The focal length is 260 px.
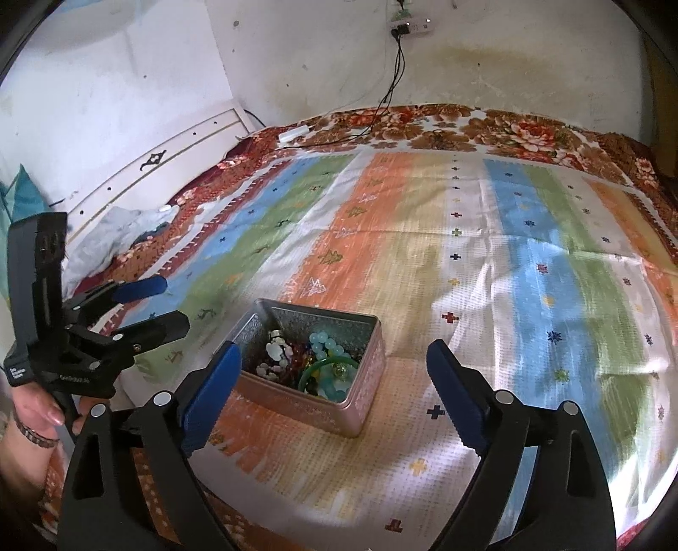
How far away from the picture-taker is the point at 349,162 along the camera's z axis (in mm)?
699

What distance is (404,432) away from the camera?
0.626ft

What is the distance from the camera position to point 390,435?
0.631 ft

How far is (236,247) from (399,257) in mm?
314

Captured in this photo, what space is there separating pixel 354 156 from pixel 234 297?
576 mm

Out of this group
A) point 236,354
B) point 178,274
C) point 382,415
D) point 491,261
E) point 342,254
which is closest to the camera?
point 236,354

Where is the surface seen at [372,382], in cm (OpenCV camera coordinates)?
(3.0, 9.2, 21.5)

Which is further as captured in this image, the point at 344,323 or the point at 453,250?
the point at 453,250

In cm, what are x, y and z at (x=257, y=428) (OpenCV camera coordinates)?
(-8.0, 14.9, 21.9)

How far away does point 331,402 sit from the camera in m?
0.165

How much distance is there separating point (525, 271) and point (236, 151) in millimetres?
1212

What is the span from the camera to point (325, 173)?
0.673 m

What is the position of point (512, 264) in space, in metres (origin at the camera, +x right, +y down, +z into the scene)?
(0.247, -0.019, 0.309)

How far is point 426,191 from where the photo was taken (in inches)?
19.74

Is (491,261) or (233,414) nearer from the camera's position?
(233,414)

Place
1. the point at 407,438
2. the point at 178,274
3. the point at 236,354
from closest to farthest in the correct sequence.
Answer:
the point at 236,354
the point at 407,438
the point at 178,274

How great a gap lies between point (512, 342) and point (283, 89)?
135.4 centimetres

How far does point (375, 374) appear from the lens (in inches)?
8.77

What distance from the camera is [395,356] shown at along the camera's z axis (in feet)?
0.857

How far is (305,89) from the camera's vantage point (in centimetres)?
99.1

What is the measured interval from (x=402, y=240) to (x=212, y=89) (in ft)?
4.343

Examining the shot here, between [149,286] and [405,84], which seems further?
[405,84]

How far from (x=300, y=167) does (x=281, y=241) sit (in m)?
0.412
